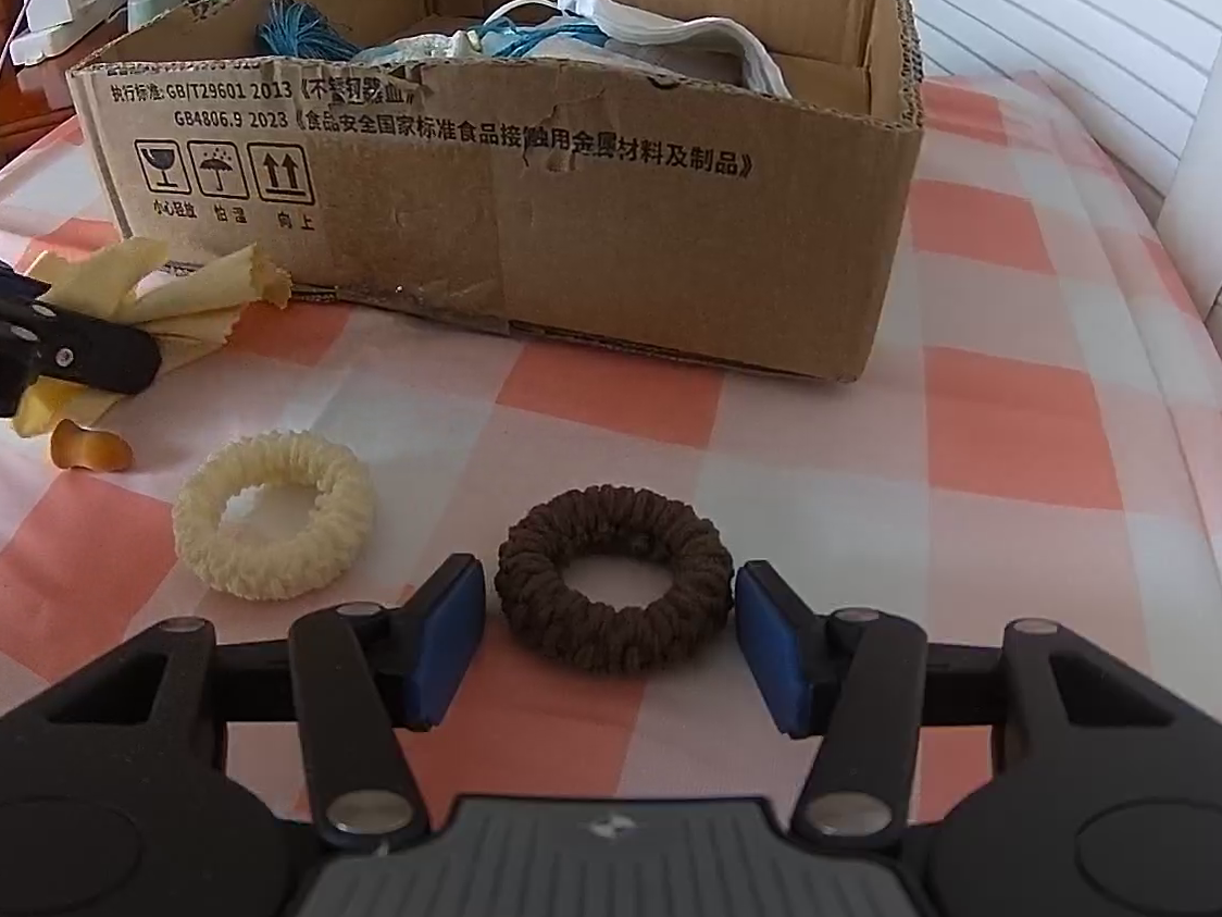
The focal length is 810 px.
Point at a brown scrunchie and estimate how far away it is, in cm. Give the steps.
Pixel: (641, 525)
Edge pixels: (608, 672), (618, 487)
Apparent span = √((618 − 608)² + (672 − 487)²) = 185 px
Real span ≈ 3.7 cm
Depth = focal length × real span ÷ apparent span = 810 × 3.7 ÷ 185 = 16.2 cm
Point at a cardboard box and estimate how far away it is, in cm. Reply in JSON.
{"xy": [702, 221], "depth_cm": 18.6}
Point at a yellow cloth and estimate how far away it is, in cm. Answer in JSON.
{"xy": [189, 314], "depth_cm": 20.6}
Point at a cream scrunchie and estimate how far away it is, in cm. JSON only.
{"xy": [237, 565], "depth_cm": 15.4}
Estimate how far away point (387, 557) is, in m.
0.173
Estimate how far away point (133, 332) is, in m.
0.195
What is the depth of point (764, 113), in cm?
16.4
